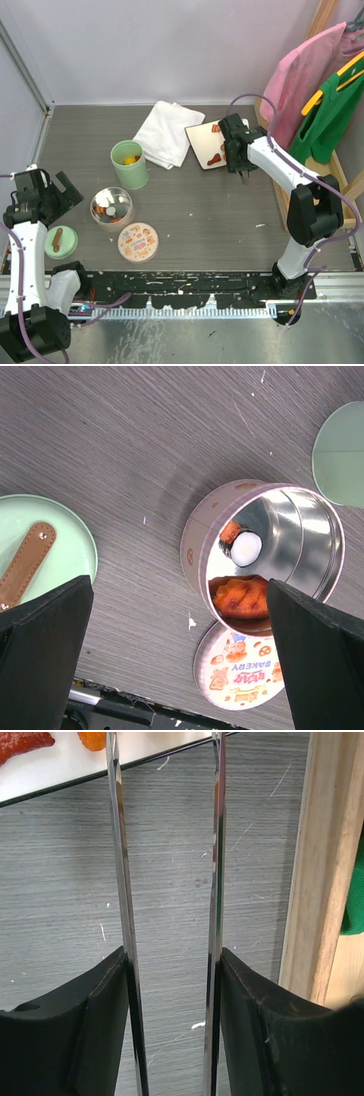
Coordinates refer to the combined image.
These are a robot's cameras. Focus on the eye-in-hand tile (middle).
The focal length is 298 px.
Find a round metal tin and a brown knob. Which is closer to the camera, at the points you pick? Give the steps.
Round metal tin: at (194, 548), depth ~ 24.8 cm
Brown knob: at (22, 567), depth ~ 21.5 cm
Comparison: 21.5 < 24.8
Closer to the camera: brown knob
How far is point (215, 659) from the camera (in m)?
0.318
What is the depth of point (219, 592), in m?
0.284
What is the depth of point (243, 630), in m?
0.262
